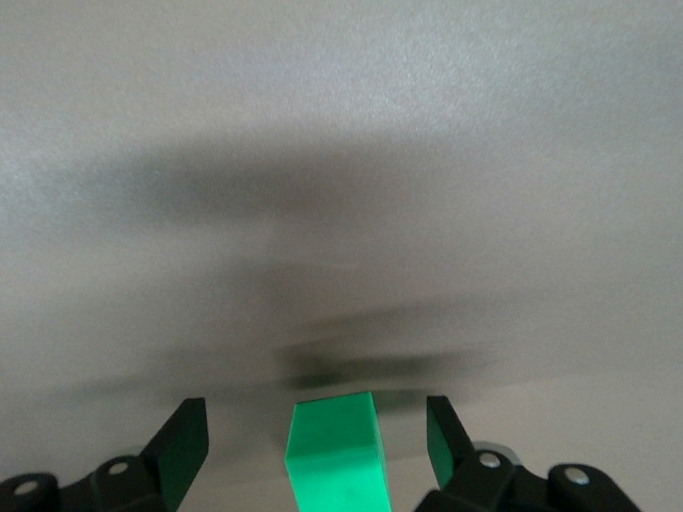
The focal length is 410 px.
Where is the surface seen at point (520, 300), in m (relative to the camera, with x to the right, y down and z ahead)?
(0.073, 0.018, 0.170)

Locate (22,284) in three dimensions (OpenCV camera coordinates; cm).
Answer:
(-13.4, 1.1, 17.0)

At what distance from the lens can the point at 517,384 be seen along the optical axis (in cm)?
18.2

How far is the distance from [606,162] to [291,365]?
0.490 ft

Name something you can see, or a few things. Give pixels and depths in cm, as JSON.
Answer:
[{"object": "green cube", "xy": [334, 448], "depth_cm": 15.2}]

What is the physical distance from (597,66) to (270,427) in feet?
0.643

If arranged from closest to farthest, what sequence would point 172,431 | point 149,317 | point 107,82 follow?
point 172,431, point 107,82, point 149,317

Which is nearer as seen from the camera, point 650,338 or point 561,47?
point 561,47

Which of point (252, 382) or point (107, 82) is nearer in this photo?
point (107, 82)

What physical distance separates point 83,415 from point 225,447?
2.62 inches

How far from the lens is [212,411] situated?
0.615 feet

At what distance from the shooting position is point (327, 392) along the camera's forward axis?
18.4cm

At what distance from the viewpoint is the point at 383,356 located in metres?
0.179

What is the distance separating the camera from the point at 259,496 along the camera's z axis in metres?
0.201

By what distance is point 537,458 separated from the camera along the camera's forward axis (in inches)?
7.59

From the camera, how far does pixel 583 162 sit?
154 mm

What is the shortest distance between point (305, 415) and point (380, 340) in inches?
1.78

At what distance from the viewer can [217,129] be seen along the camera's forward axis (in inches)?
5.99
